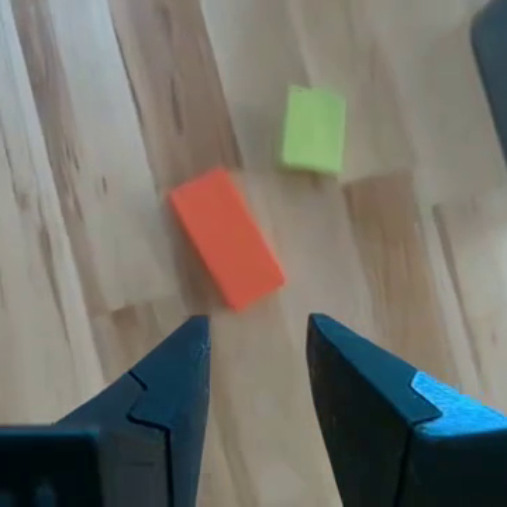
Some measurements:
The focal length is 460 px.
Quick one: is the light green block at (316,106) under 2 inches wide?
yes

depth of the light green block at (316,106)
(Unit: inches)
around 8 inches

